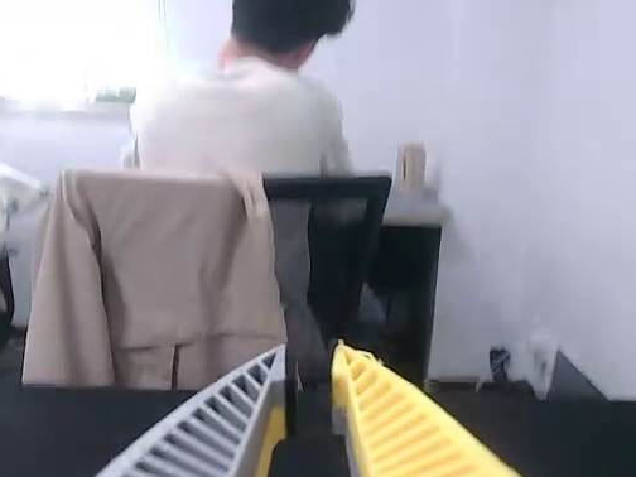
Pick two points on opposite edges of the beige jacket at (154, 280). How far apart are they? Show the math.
Real size ≈ 30.4 cm
Opposite edges: (37, 277), (275, 284)
Apparent size = √((275 - 37)² + (284 - 277)²) = 238 px
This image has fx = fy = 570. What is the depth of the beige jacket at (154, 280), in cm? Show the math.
Depth = focal length · real size / apparent size = 570 · 30.4 / 238 = 72.8 cm
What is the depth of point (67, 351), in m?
0.746
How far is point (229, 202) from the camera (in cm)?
77.6
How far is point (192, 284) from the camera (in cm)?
78.4
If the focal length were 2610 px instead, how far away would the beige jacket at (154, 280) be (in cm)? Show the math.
Depth = focal length · real size / apparent size = 2610 · 30.4 / 238 = 333.4 cm
